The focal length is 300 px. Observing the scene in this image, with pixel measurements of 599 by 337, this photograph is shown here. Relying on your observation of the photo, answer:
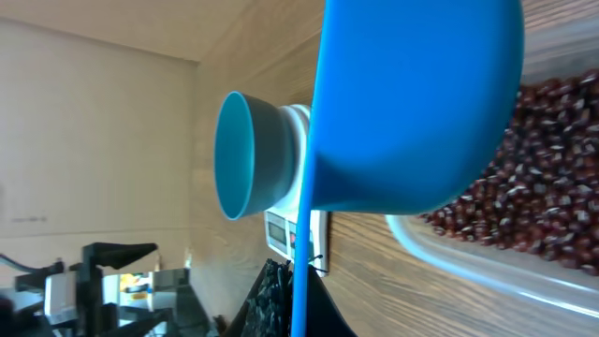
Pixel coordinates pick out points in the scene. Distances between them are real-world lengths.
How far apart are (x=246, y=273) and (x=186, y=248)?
2.081 feet

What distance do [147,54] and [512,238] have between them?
116.0 centimetres

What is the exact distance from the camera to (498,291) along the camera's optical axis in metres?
0.208

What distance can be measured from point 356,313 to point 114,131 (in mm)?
1000

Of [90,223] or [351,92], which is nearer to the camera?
[351,92]

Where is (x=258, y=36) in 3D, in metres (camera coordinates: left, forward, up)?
(0.078, 0.619, 0.268)

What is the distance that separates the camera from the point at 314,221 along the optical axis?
0.372 meters

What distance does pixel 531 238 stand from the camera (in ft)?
0.536

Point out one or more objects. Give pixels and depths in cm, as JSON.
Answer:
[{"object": "beans", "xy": [506, 206], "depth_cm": 17.9}]

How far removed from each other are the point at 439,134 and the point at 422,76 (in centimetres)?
1.8

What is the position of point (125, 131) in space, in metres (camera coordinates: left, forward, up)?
(0.584, 1.031, 0.122)

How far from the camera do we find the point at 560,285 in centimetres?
14.1

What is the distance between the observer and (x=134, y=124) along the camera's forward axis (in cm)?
104.3

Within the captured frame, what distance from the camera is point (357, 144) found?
0.088 meters

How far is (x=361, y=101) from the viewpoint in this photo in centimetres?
8.7

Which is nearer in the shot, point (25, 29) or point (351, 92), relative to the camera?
point (351, 92)

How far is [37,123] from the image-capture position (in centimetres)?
90.0

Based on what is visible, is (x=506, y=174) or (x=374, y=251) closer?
(x=506, y=174)
